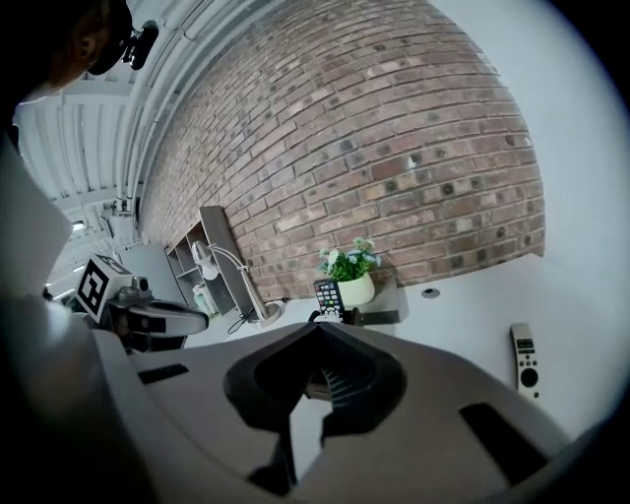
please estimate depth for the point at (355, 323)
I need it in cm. 26.2 centimeters
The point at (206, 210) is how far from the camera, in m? 0.632 meters
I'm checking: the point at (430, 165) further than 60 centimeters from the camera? nope
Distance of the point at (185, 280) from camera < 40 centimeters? nope
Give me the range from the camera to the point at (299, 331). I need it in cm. 9.4 centimeters
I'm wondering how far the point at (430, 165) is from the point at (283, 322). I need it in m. 0.742 meters
